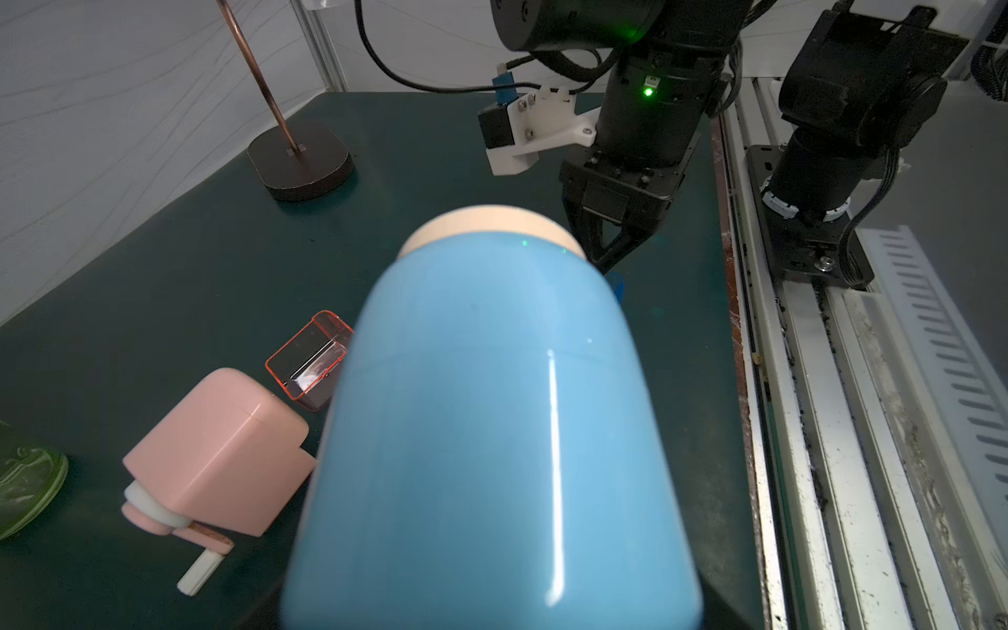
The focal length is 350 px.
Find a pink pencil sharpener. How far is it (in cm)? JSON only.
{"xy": [218, 466], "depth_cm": 18.0}
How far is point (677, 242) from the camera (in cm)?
33.9
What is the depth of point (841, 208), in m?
0.32
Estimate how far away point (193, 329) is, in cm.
34.1
